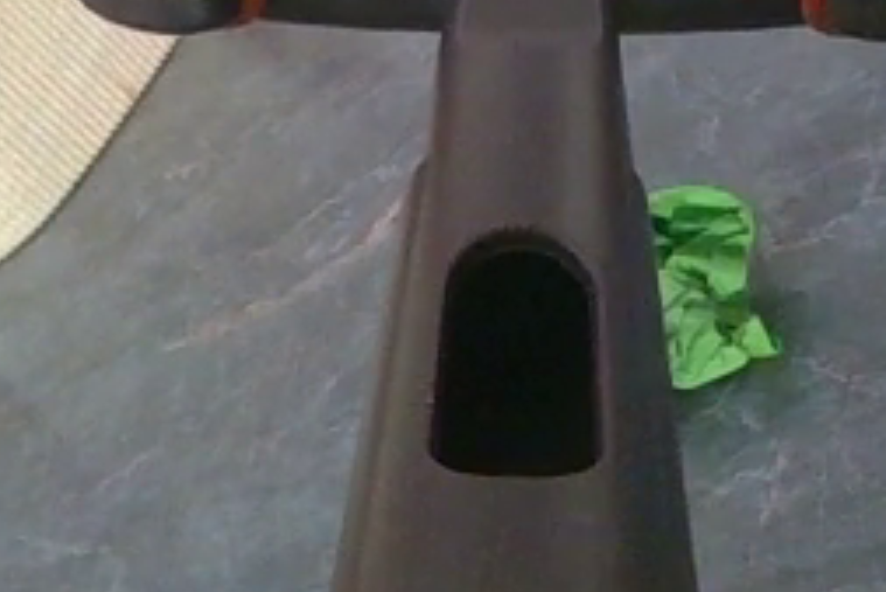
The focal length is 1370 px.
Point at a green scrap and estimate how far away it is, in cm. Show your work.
Pixel: (702, 229)
Edges: (691, 187), (728, 376)
Size in the image = sqrt((728 - 691)^2 + (376 - 187)^2) = 193 px
Actual size ≈ 4.5 cm
Depth = focal length * actual size / size in the image = 1370 * 4.5 / 193 = 31.9 cm
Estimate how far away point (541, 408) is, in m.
0.103
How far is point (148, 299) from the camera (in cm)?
52.1
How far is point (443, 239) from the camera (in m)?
0.112
